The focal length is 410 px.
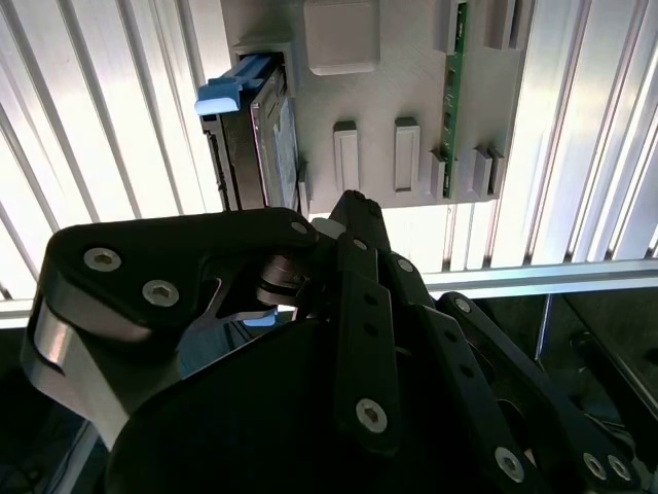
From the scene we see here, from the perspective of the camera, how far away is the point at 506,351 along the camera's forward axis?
0.106 m

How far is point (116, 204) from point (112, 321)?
0.320 m

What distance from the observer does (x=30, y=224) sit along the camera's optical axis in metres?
0.359

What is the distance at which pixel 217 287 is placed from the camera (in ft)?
0.323

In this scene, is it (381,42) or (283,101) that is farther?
(381,42)

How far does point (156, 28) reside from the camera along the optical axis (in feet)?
0.923

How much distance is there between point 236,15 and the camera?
0.274 meters

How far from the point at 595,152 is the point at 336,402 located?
0.358 m

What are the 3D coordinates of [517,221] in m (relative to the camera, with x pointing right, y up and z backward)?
(0.171, 0.021, -0.366)

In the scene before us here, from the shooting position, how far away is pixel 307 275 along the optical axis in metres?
0.113

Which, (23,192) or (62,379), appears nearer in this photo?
(62,379)

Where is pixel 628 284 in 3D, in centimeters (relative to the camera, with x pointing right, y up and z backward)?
(30.1, -4.0, -40.2)

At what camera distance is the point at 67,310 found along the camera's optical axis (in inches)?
2.86

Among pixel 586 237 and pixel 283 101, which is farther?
pixel 586 237

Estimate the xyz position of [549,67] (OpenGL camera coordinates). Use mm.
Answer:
(162, 130, -295)

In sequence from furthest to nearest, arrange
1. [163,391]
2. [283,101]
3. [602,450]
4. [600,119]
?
[600,119] > [283,101] > [602,450] > [163,391]

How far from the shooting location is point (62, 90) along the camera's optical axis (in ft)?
0.986

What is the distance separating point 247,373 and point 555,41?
0.324 metres

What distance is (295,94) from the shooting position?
0.884ft

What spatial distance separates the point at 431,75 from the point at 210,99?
0.629ft

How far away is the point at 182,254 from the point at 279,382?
0.111 feet

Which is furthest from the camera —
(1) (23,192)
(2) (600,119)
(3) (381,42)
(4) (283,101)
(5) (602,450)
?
(1) (23,192)

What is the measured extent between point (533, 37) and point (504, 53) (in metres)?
0.023
